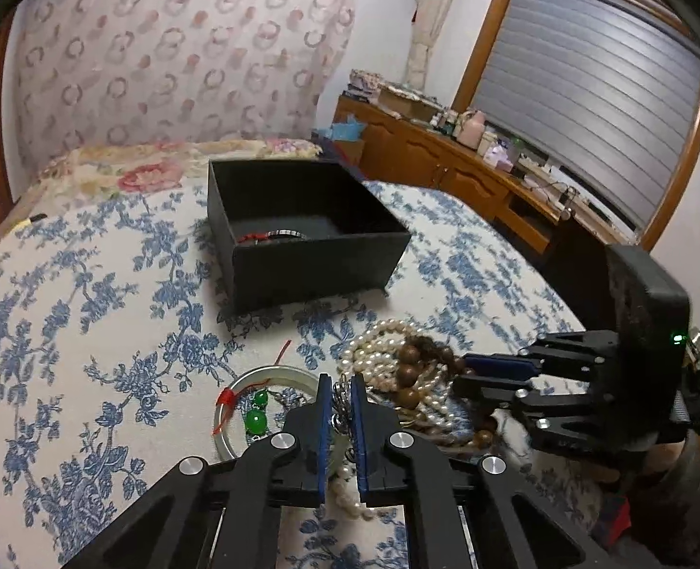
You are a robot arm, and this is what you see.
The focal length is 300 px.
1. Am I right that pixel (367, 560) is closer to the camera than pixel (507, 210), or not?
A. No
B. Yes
B.
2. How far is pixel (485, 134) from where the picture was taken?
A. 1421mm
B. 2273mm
A.
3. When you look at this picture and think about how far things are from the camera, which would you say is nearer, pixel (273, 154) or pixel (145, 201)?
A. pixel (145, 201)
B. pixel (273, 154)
A.
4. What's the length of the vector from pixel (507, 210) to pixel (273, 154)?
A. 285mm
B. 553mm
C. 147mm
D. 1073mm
D.
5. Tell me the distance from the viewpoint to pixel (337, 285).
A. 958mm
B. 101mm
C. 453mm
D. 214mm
D.
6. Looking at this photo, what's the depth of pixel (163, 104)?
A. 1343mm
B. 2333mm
A.
